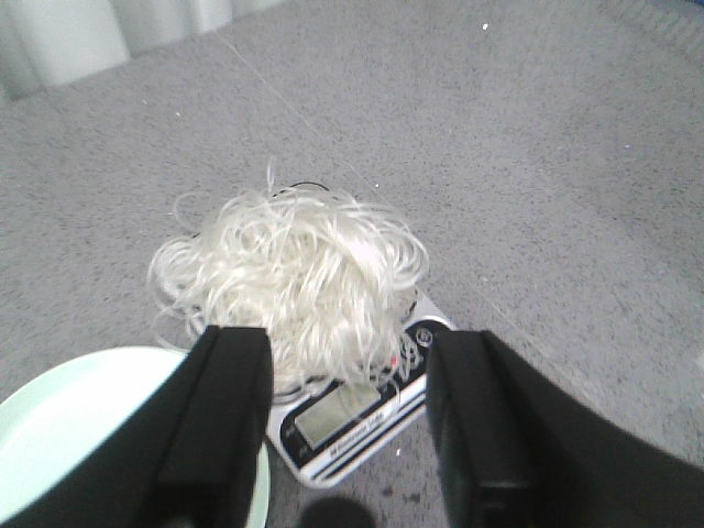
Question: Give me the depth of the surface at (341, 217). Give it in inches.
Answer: 12.9

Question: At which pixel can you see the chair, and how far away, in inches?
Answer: No chair in this image.

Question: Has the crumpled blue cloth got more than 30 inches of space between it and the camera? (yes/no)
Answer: Not in view.

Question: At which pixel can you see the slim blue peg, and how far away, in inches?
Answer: No slim blue peg visible.

